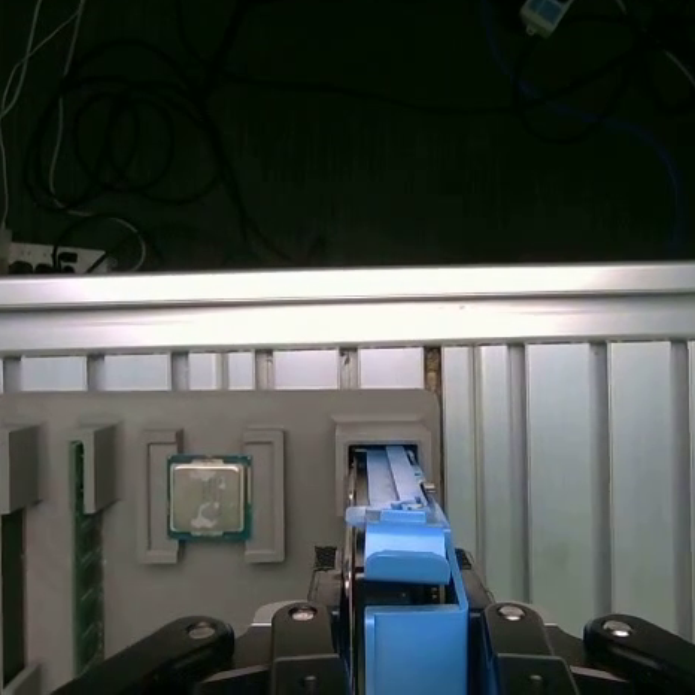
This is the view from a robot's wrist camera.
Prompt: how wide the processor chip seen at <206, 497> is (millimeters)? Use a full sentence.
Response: To grasp the processor chip seen at <206, 497>, the gripper must open about 37 millimeters.

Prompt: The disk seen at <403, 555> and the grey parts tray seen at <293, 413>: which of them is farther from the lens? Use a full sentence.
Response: As for the disk seen at <403, 555> and the grey parts tray seen at <293, 413>, the farther away is the grey parts tray.

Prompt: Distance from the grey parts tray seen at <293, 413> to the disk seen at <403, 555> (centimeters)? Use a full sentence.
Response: From the disk seen at <403, 555> to the grey parts tray seen at <293, 413> it is 15.1 centimeters.

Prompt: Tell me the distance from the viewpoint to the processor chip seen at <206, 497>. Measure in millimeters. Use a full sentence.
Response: The range from the camera to the processor chip seen at <206, 497> is 257 millimeters.

